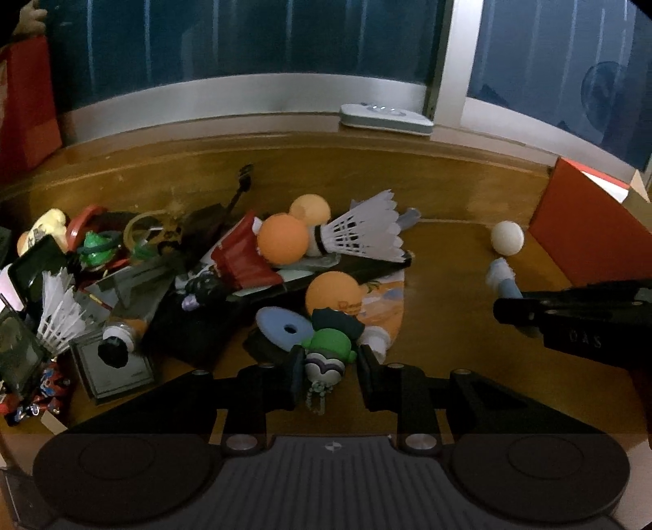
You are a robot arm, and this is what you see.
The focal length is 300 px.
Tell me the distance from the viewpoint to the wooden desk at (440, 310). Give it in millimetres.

248 mm

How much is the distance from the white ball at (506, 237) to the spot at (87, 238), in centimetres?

43.5 cm

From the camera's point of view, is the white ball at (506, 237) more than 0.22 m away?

yes

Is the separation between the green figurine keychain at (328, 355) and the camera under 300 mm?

yes

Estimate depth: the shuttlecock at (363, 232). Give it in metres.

0.236 m

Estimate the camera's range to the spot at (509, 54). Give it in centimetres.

29.7 cm

